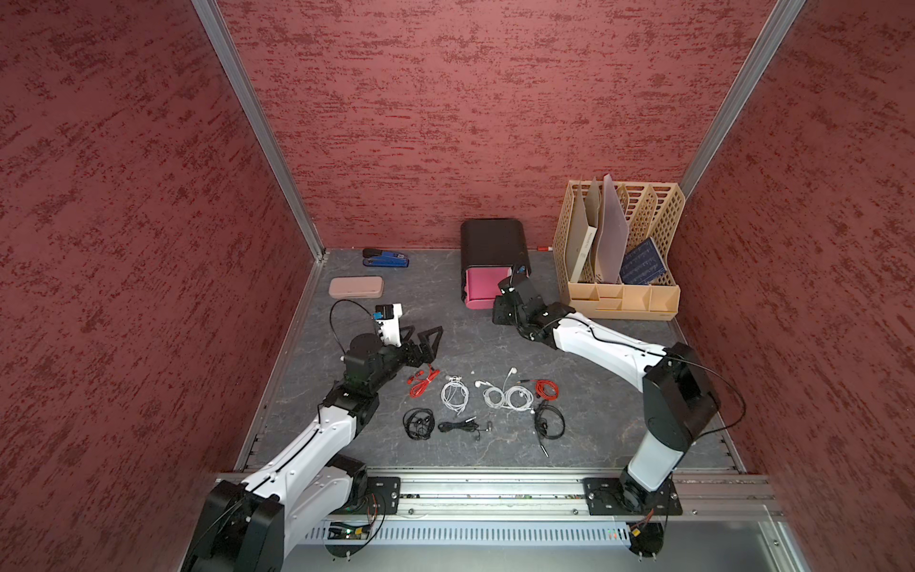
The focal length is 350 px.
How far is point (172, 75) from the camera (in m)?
0.653
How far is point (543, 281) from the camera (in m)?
1.157
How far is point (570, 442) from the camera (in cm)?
83.2
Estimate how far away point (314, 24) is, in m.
0.745
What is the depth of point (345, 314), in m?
1.060
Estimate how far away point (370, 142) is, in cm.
94.8
